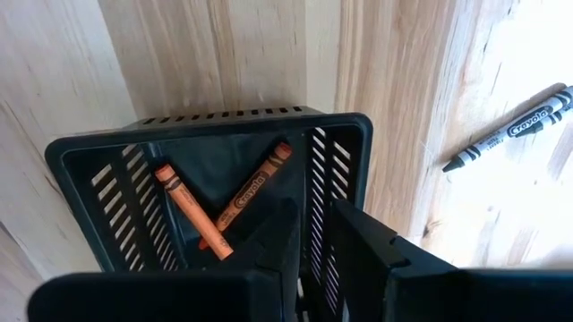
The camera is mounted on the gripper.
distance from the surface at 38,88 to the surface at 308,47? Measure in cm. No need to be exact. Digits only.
13
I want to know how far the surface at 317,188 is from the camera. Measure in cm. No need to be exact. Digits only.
17
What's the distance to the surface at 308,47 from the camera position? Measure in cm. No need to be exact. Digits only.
14
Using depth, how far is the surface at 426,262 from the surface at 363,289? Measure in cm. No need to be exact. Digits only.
2
